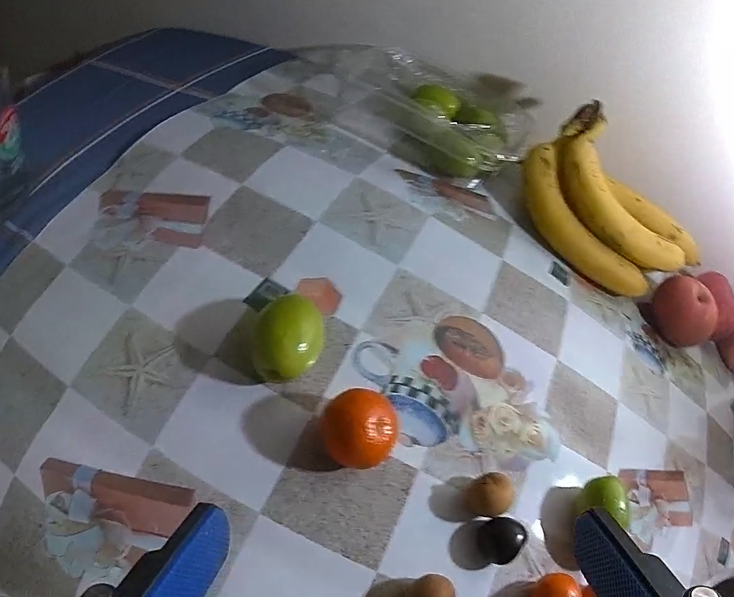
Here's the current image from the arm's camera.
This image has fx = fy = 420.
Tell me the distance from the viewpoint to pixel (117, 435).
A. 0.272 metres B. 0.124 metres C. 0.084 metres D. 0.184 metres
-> D
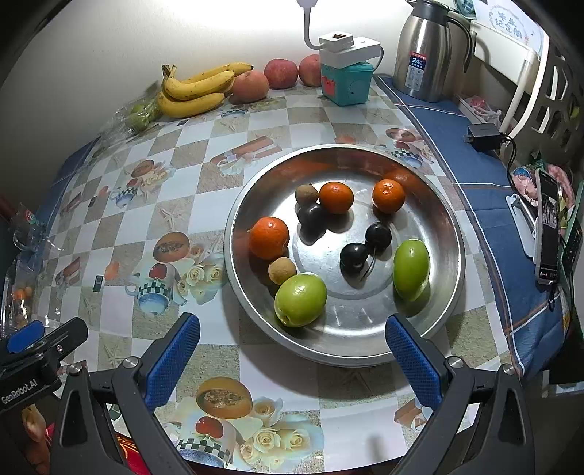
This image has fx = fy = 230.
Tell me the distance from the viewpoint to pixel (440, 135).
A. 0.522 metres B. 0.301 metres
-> B
